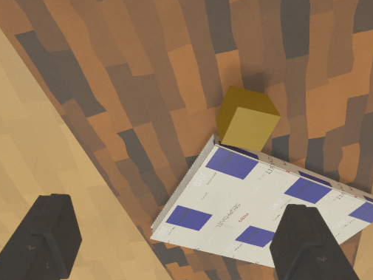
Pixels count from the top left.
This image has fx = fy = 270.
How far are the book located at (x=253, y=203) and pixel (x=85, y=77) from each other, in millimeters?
170 mm

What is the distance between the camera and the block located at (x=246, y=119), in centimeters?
16.6 cm

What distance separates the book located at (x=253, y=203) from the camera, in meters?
0.238 m

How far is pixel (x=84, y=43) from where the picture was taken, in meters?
0.162 m

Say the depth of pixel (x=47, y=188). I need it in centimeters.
23.4 cm

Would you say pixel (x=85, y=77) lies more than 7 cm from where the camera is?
yes

